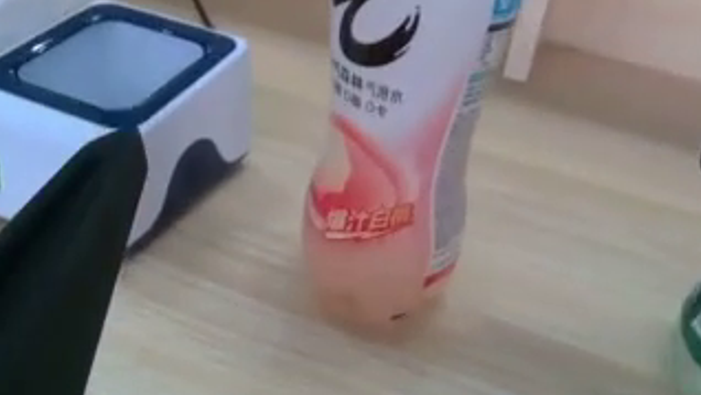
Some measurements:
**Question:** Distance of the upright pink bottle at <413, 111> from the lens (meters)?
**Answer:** 0.244

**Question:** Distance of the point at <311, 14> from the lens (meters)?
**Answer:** 0.587

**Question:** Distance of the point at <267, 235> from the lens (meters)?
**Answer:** 0.351

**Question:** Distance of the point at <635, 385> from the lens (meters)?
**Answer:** 0.299

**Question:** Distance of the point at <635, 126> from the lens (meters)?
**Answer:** 0.496

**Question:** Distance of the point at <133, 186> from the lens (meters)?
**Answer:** 0.113

